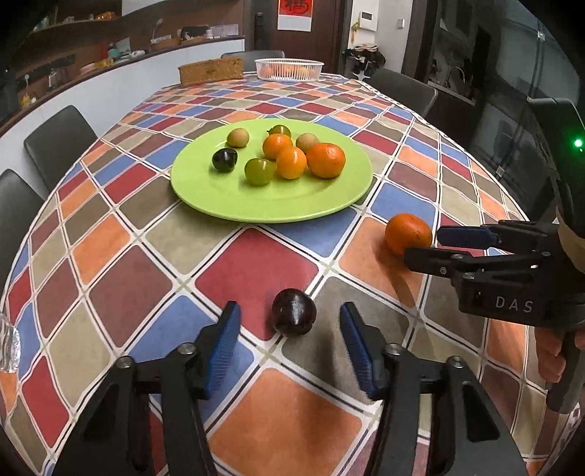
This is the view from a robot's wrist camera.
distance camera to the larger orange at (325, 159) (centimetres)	20.4
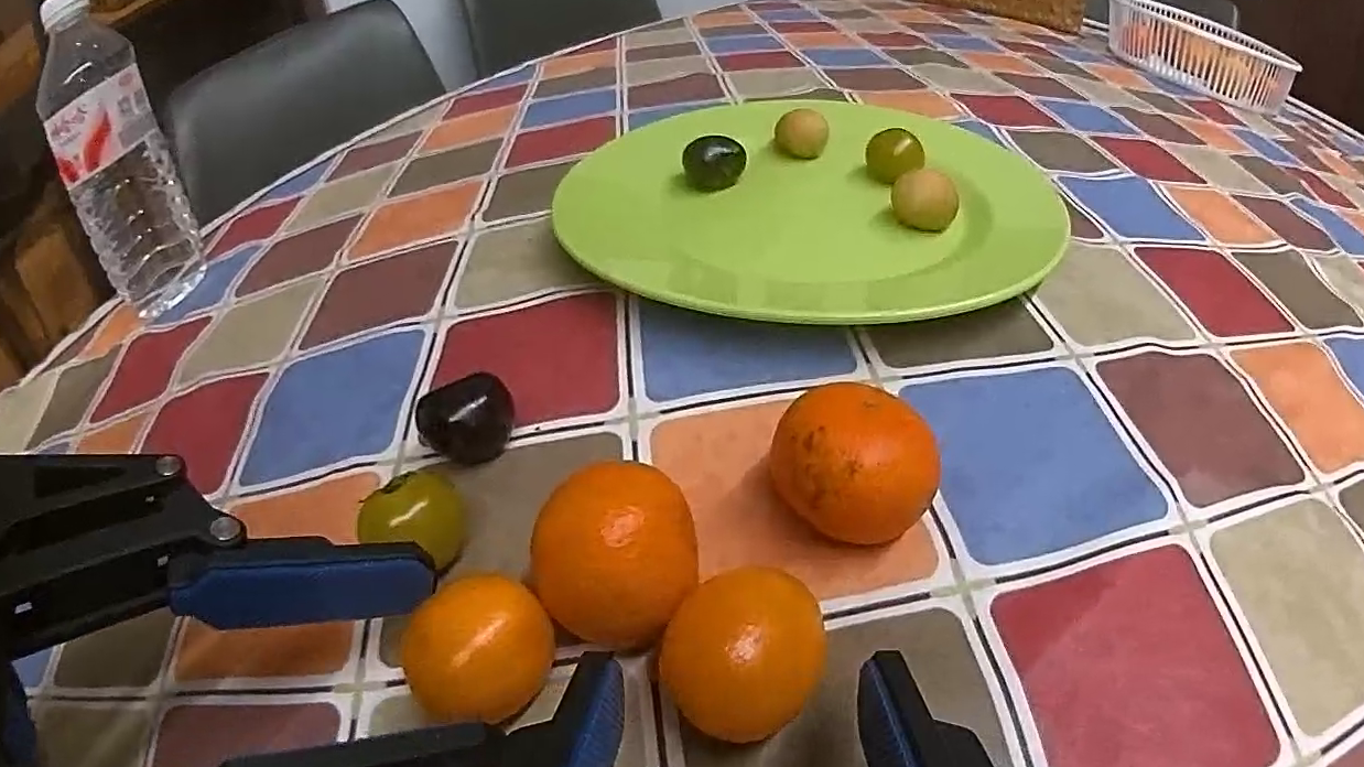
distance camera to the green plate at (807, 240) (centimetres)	26.0
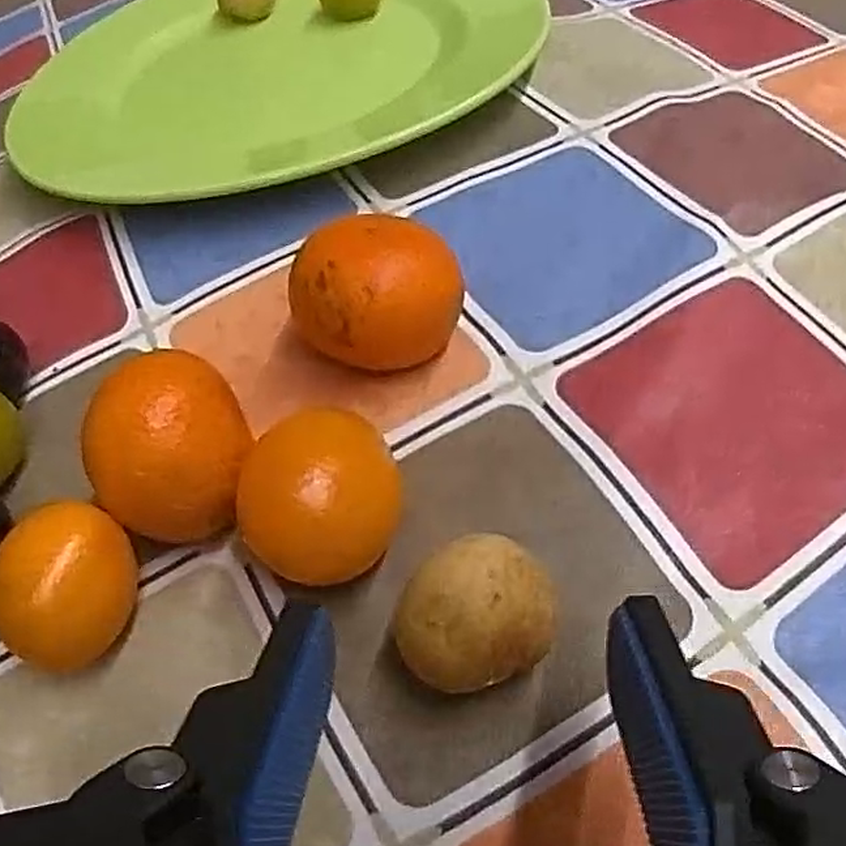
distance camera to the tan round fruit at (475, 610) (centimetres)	13.0
